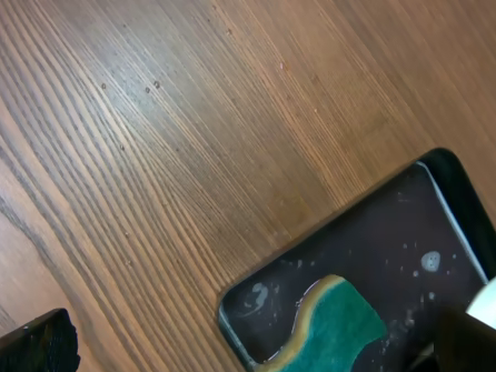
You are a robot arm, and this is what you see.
**Question:** If this photo were rotated 180 degrees, would the teal-and-yellow sponge end up right of centre?
**Answer:** no

**Question:** Gripper's leading side when heading for the teal-and-yellow sponge, camera view: right or left?
**Answer:** right

**Question:** The black pan at (389,222) would fall on which page of a book spread, right or left, if the image is printed as-is?
**Answer:** right

